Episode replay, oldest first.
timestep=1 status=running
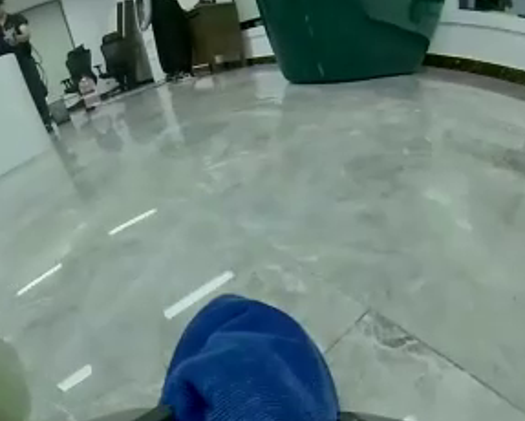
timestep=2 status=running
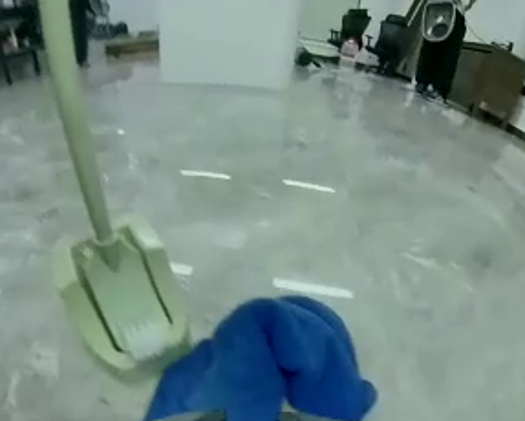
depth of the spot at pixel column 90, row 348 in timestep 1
20.5 centimeters

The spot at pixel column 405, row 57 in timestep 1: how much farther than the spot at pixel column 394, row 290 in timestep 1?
110.2 centimeters

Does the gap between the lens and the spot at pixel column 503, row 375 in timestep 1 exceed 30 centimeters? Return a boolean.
false

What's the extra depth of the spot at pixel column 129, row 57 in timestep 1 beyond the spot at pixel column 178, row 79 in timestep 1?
162.5 centimeters

